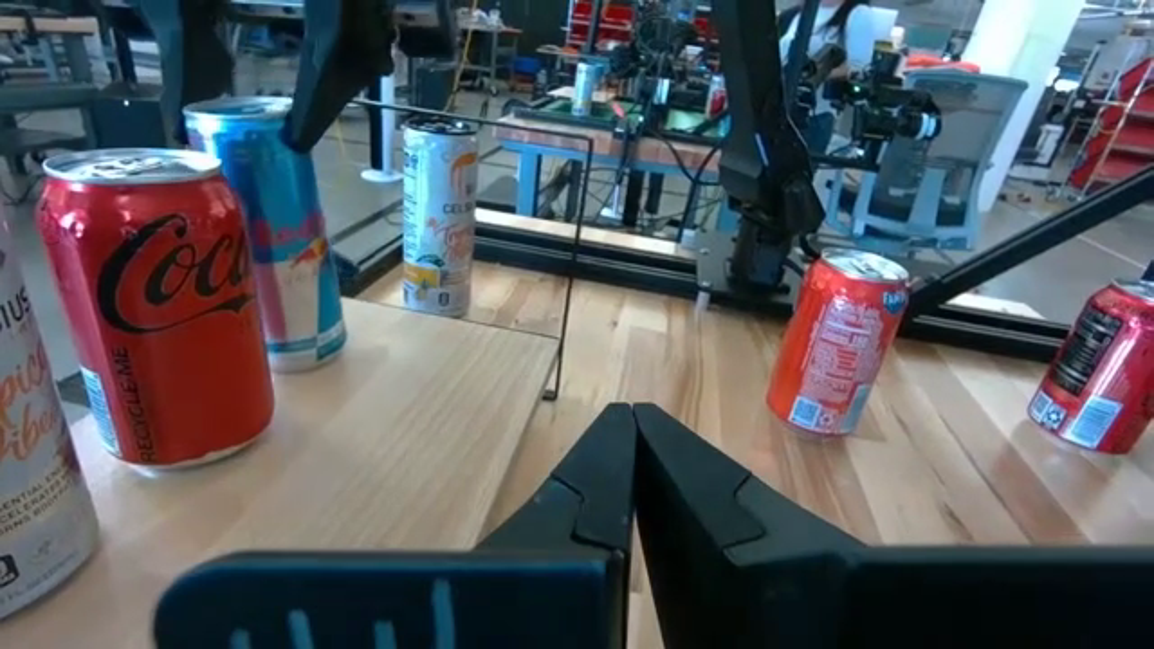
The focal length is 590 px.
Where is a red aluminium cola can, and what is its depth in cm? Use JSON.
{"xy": [855, 287], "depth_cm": 36.1}
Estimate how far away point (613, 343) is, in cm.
50.1
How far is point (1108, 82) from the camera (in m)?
4.982
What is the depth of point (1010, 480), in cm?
39.4
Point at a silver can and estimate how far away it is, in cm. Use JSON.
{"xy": [442, 161], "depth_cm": 44.4}
